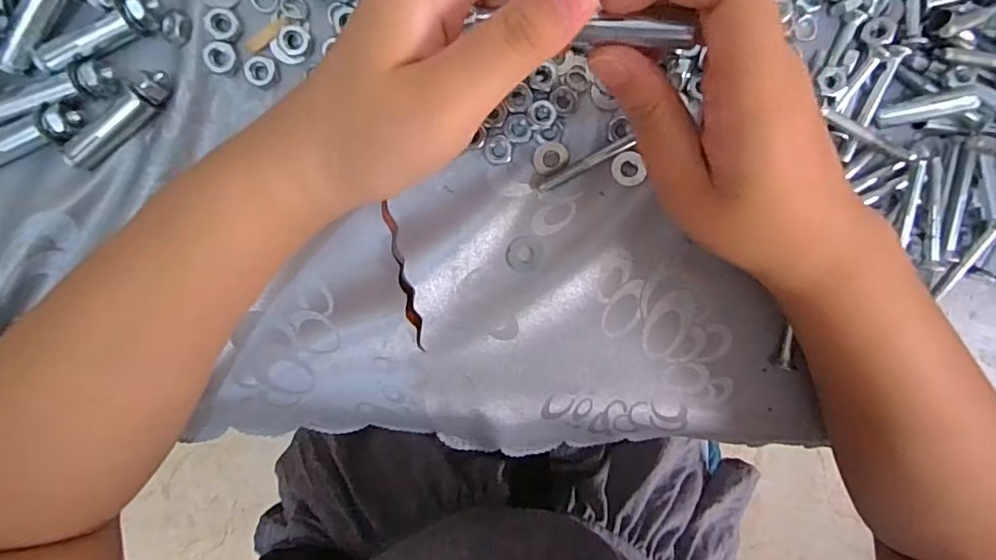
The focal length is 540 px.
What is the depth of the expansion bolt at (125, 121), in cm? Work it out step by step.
Endpoints: (72, 166), (165, 72)
Real size: about 5.7 cm
Size in pixels = sqrt((165 - 72)^2 + (166 - 72)^2) = 132 px
Distance from the camera = focal length * real size / size in pixels = 540 * 5.7 / 132 = 23.3 cm
